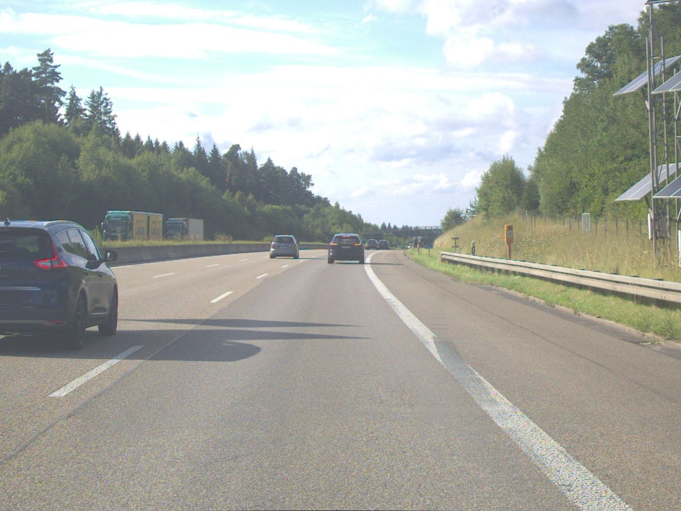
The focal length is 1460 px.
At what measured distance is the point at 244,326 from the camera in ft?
77.6

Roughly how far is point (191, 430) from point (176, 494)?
103 inches

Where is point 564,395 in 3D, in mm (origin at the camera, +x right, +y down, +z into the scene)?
(2155, 1334, 14055)

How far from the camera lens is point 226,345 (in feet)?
64.0

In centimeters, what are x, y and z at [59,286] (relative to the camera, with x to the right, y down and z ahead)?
(-316, 35, 1637)

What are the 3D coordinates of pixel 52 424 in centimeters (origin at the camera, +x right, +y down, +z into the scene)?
(-229, 133, 1155)

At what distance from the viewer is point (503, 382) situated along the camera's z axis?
1529 centimetres

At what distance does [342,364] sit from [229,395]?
3.36m

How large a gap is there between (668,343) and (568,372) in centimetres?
528

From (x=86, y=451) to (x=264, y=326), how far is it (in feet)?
44.9

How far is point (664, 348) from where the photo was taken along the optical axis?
20.2 metres

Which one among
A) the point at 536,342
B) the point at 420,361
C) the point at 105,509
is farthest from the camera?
the point at 536,342

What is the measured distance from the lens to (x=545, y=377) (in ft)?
51.6

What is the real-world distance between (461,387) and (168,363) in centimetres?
401

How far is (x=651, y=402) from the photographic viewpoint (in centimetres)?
1359

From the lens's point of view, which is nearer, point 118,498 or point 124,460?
point 118,498

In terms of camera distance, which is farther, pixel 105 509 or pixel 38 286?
pixel 38 286

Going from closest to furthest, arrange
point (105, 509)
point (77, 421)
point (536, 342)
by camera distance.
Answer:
point (105, 509) → point (77, 421) → point (536, 342)

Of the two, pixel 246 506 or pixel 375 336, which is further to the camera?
pixel 375 336

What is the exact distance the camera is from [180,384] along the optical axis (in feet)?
48.0

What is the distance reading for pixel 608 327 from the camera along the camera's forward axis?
24.9m

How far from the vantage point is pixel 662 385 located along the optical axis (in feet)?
49.6

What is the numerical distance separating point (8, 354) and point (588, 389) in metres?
7.27
